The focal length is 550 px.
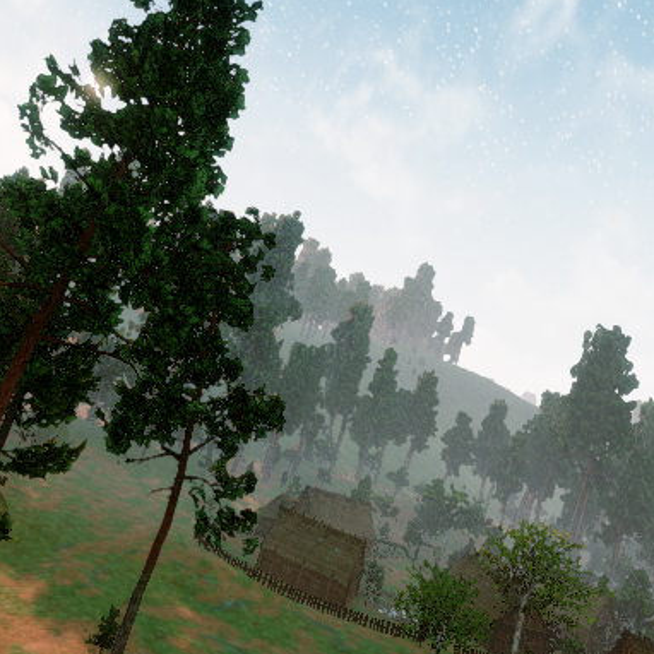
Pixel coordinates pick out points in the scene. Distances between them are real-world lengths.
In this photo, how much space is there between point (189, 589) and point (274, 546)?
67.7 feet

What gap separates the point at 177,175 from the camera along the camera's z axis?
2610cm

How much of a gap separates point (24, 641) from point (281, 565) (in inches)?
1683

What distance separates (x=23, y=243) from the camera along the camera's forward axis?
2277 centimetres

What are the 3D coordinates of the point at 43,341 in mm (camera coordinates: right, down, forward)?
(-17025, 775, 31042)

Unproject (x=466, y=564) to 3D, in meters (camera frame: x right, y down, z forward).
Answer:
(19.07, 33.24, 86.28)

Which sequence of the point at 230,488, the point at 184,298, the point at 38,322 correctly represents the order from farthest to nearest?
the point at 230,488
the point at 184,298
the point at 38,322

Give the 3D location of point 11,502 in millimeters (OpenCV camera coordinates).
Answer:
(-37498, 20384, 62801)

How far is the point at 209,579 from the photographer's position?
60804 mm

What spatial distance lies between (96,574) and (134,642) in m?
12.3

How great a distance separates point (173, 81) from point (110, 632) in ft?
118

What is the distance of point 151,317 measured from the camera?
3354 centimetres

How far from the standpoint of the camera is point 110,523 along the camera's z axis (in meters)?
69.4

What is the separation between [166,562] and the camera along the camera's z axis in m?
61.5

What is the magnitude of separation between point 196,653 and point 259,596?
17127 mm

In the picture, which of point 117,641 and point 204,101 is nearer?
point 204,101

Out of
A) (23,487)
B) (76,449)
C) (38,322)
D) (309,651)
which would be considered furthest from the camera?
(23,487)

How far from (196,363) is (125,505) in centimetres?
5812

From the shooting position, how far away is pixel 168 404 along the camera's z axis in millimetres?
30981

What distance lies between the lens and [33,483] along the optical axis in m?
71.8

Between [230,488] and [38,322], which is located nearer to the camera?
[38,322]

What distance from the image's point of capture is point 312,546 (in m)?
77.5

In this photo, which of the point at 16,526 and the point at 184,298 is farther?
the point at 16,526
